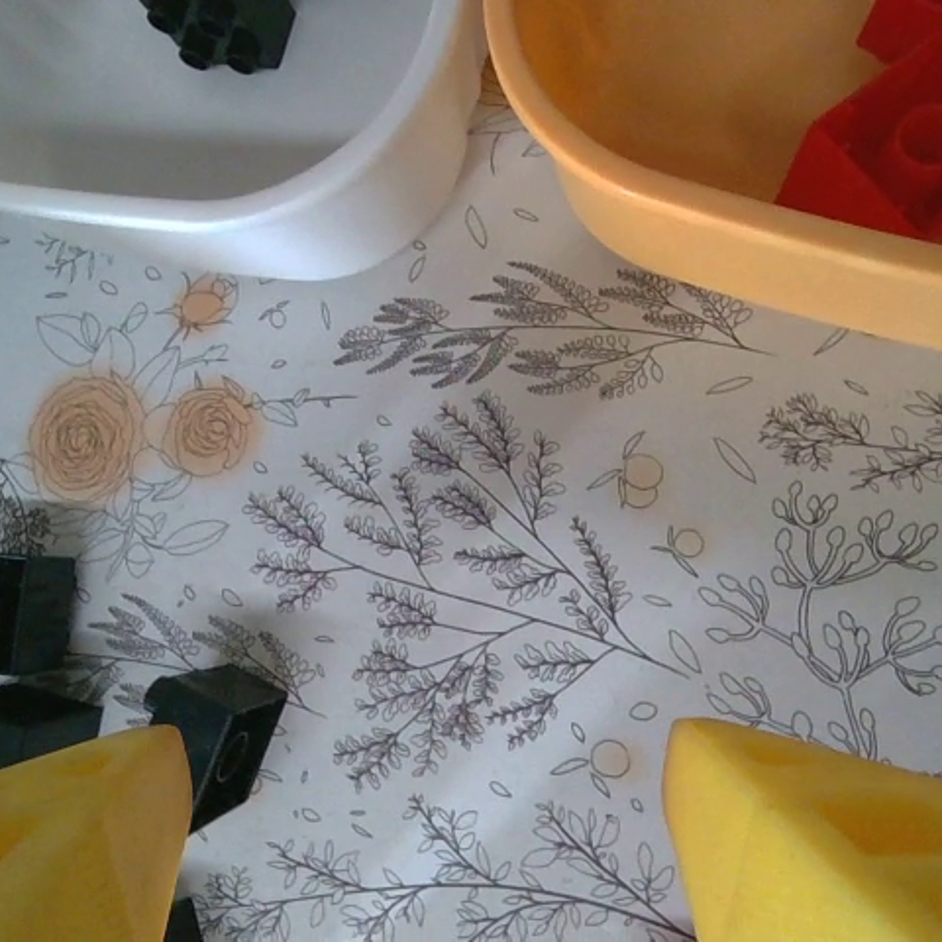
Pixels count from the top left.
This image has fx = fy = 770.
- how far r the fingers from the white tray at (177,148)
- Around 20.9 centimeters.
